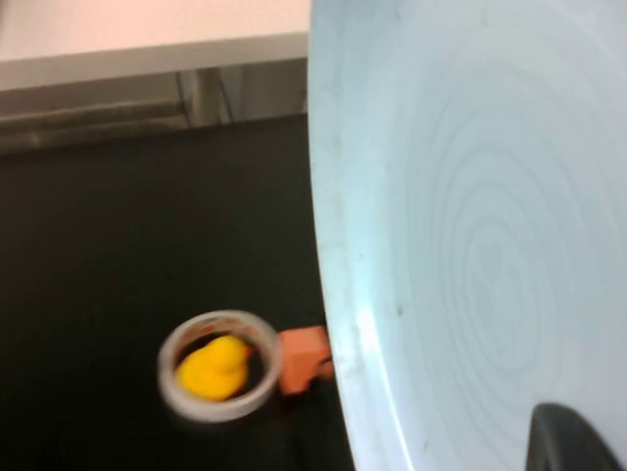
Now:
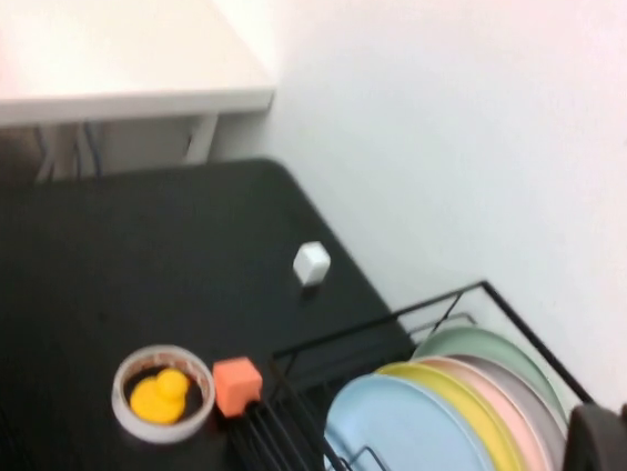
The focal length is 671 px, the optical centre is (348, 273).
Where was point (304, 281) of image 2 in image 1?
hidden
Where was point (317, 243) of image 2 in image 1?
hidden
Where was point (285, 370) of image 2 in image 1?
hidden
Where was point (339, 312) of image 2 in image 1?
hidden
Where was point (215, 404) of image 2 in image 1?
[282, 380]
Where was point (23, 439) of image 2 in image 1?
[57, 409]
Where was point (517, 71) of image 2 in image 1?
out of view
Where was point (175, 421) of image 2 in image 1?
[231, 397]
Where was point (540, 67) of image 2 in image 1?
out of view
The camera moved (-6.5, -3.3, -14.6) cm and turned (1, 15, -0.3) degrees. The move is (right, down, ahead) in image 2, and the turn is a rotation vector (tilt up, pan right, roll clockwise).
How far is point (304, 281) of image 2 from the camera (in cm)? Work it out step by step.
Same point in image 1: hidden, so can't triangulate
Depth by eye ≈ 81.2 cm
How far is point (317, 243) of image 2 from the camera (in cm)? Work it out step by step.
Same point in image 1: hidden, so can't triangulate
Depth by eye ≈ 83.0 cm
